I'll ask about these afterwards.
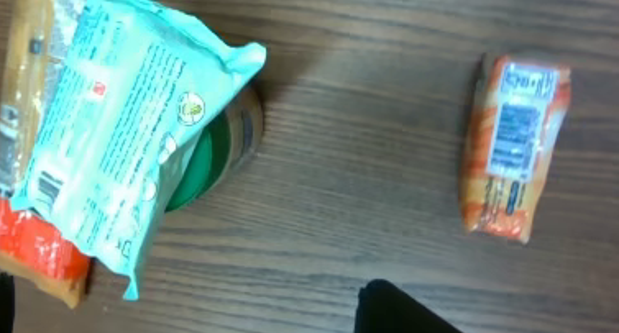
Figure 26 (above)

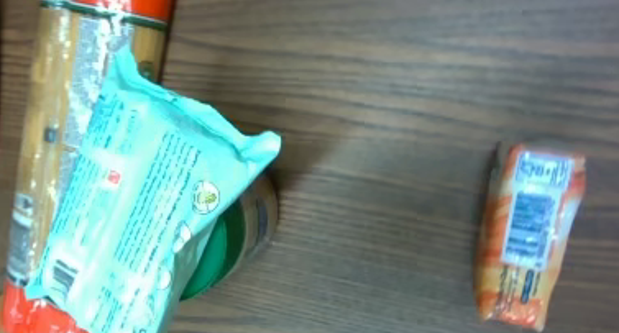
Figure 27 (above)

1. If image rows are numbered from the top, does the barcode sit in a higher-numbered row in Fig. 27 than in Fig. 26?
yes
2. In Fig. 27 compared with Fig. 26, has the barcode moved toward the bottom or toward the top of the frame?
toward the bottom
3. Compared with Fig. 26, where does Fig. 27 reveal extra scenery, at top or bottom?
top
